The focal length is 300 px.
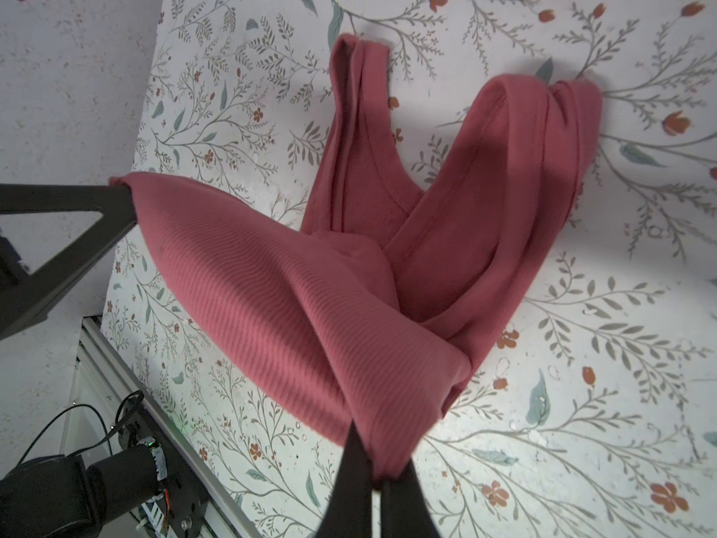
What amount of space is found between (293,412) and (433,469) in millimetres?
162

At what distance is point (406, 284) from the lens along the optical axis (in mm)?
216

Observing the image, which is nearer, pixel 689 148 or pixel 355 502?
pixel 355 502

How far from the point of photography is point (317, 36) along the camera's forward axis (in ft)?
0.927

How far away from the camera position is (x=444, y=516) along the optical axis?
212mm

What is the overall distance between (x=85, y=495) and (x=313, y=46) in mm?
473

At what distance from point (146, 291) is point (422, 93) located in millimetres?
443

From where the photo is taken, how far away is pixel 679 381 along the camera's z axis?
0.145 meters

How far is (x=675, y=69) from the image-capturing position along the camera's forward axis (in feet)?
0.478

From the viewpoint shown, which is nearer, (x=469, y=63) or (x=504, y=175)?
(x=504, y=175)

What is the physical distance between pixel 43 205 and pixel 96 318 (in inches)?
21.56

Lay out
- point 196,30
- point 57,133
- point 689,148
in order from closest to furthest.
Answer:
point 689,148, point 196,30, point 57,133

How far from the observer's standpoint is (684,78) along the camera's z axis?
0.472 ft

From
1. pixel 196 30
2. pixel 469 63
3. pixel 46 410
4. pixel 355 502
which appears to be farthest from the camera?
pixel 46 410

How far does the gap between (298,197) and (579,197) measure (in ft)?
0.739

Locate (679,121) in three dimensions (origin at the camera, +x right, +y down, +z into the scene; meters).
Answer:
(0.168, -0.073, 0.145)

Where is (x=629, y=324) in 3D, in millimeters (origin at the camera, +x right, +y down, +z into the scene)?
(149, 28, 156)

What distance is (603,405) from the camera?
0.162 metres

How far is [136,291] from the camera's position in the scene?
1.529ft

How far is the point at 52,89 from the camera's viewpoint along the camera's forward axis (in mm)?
445

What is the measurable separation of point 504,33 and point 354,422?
237 mm

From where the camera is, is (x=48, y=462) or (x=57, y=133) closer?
(x=48, y=462)

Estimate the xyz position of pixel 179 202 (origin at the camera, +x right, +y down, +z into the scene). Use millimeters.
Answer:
(-81, -29, 143)
